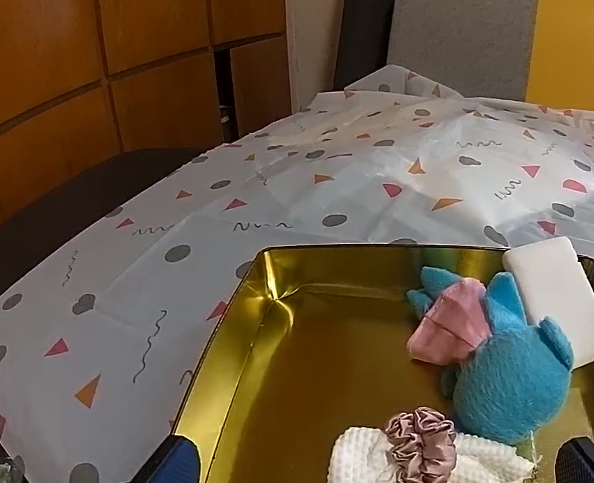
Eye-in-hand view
**Based on this photo, what's the distance between the surface at (538,261) and the surface at (418,86) (inches)? Round it. Reply in plain English.**
About 33 inches, straight-line.

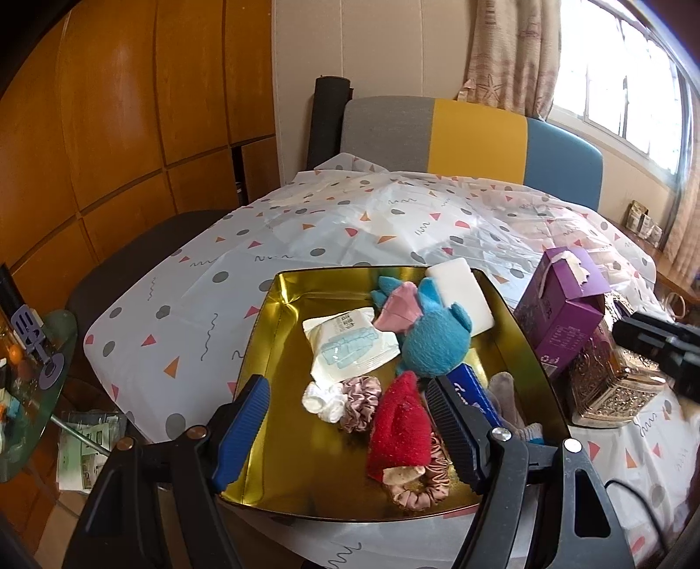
**Based on this photo, what's the distance between the surface at (551,427) and the surface at (130,296) (inches)? Round it. Reply in plain English.**
About 26 inches, straight-line.

